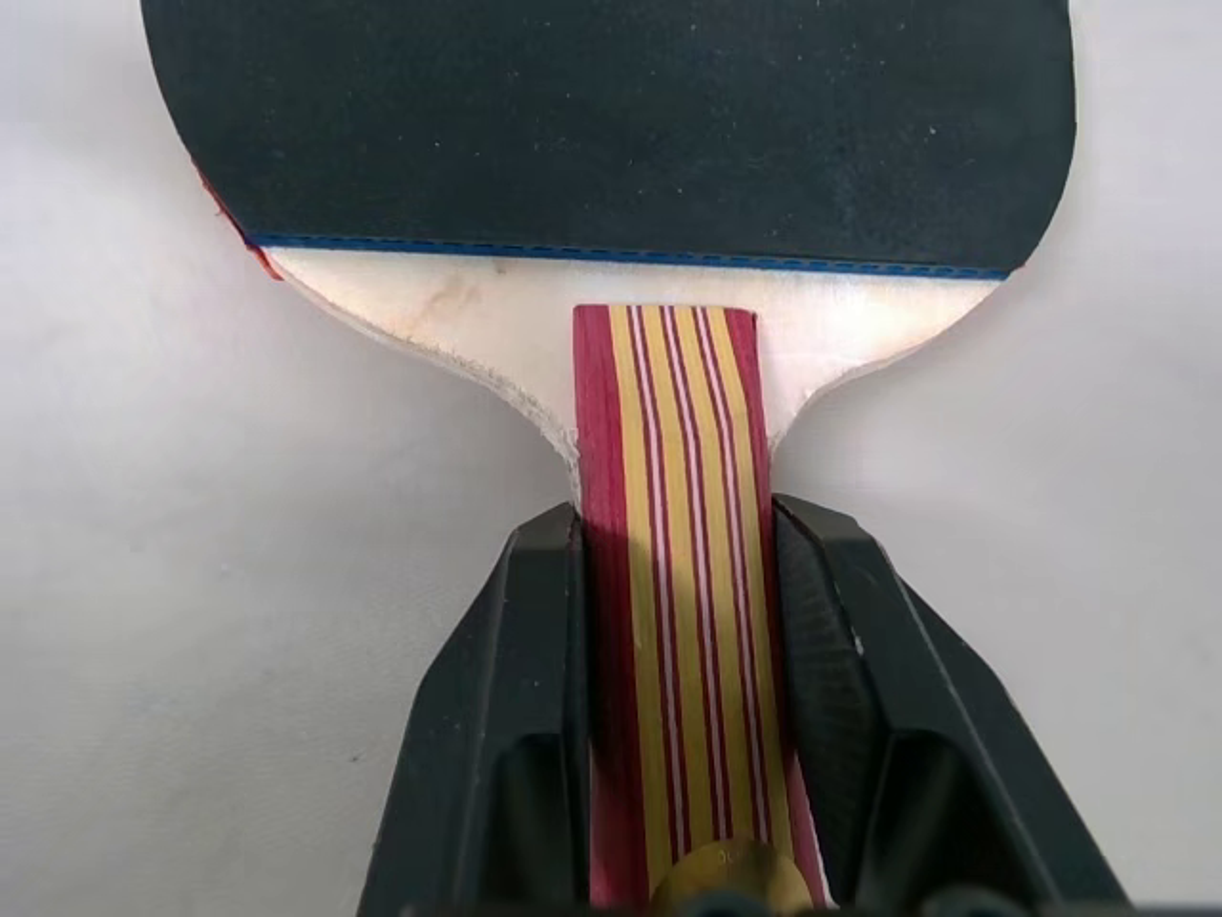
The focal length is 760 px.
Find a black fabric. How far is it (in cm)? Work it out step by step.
Location: (863, 132)
Endpoints: (182, 135), (1074, 135)
Size in the image = 1074 - 182 = 892 px
Actual size ≈ 13.6 cm
Depth = focal length × actual size / size in the image = 760 × 13.6 / 892 = 11.6 cm
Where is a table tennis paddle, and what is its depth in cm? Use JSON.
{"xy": [829, 172], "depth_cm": 11.2}
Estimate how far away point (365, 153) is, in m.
0.099
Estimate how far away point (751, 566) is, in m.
0.084
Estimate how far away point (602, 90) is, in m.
0.107
